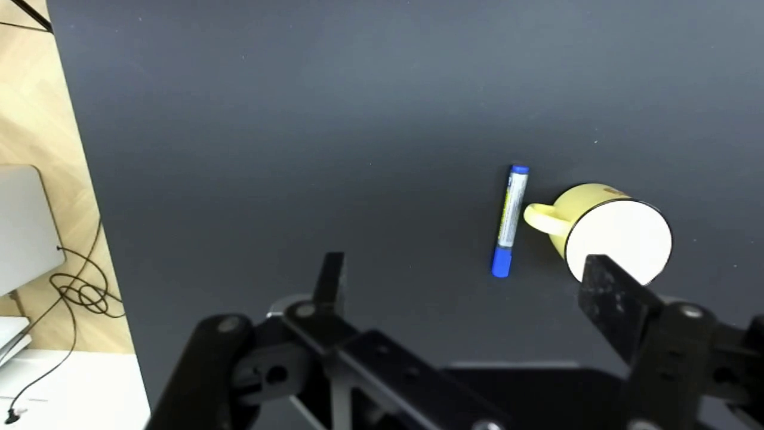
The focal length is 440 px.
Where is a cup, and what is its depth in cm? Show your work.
Position in the image: (598, 221)
Edge pixels: (569, 189), (650, 281)
Size in the image = √((650 - 569)² + (281 - 189)²) = 123 px
Actual size ≈ 11.6 cm
Distance from the camera = focal length × actual size / size in the image = 440 × 11.6 / 123 = 41.5 cm
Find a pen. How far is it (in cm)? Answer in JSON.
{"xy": [518, 174], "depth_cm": 45.5}
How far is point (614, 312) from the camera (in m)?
0.137
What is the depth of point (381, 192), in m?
0.496
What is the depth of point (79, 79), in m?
0.491
